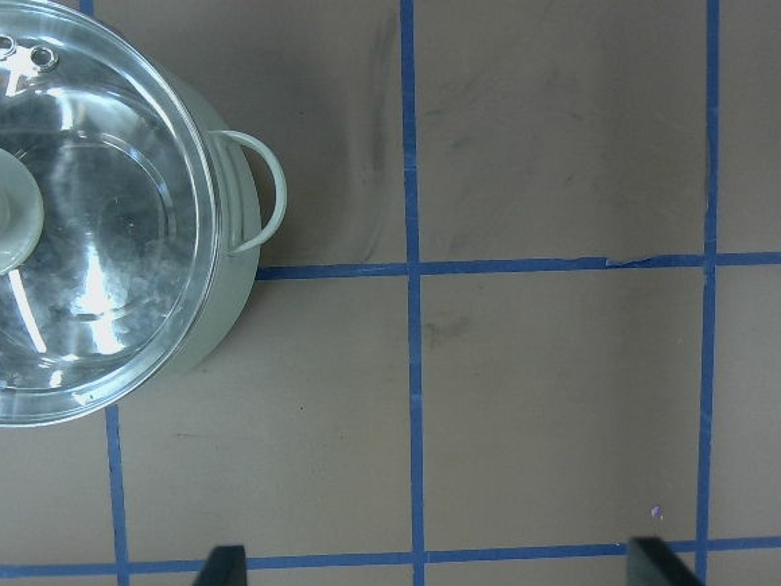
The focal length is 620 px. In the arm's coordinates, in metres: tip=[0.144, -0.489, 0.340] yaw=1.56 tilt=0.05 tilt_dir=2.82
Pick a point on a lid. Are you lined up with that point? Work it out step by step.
Lid: at (84, 222)
Where the gripper would land: (396, 376)
Gap right in the picture ~ -0.181 m
Gap up in the picture ~ 0.109 m
Picture right, in the arm's axes = (cos(yaw), sin(yaw)) = (cos(1.56), sin(1.56)) = (0.011, 1.000)
Picture up, in the arm's axes = (-sin(yaw), cos(yaw)) = (-1.000, 0.011)
Move = gap right * picture right + gap up * picture up = -0.181 * (0.011, 1.000) + 0.109 * (-1.000, 0.011) = (-0.111, -0.180) m
New position = tip + move = (0.144, -0.489) + (-0.111, -0.180) = (0.033, -0.669) m
Length of the move = sqrt((-0.111)**2 + (-0.180)**2) = 0.211 m
Lined up (within 0.02 m)? 0.211 >= 0.02, so no
